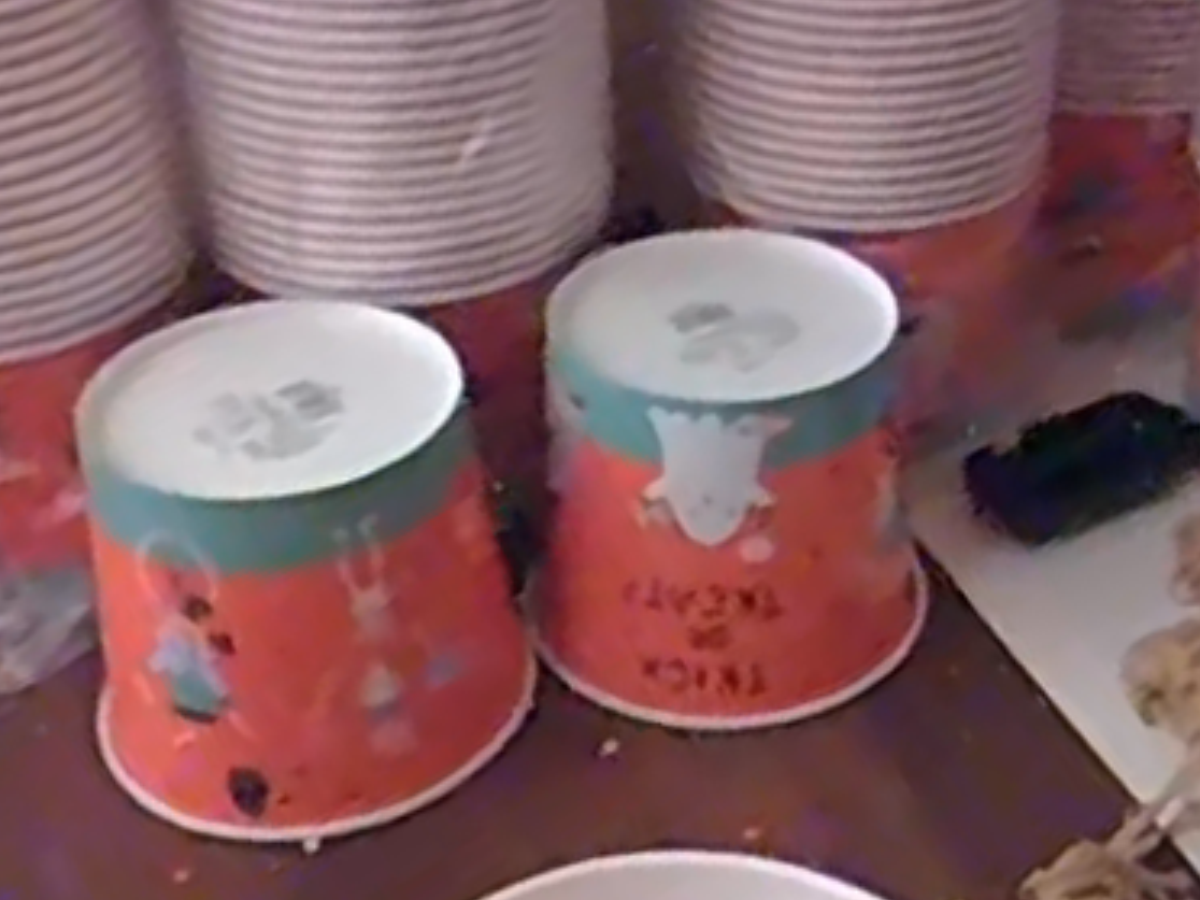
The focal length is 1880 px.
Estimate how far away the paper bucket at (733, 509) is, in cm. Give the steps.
Edges: (733, 227), (733, 731)
True size ≈ 19.4 cm
Size in pixels = 731 − 227 = 504 px
Depth = focal length × true size / size in pixels = 1880 × 19.4 / 504 = 72.4 cm
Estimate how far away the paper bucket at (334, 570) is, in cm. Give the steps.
Edges: (310, 298), (310, 847)
True size ≈ 19.7 cm
Size in pixels = 847 − 298 = 549 px
Depth = focal length × true size / size in pixels = 1880 × 19.7 / 549 = 67.5 cm
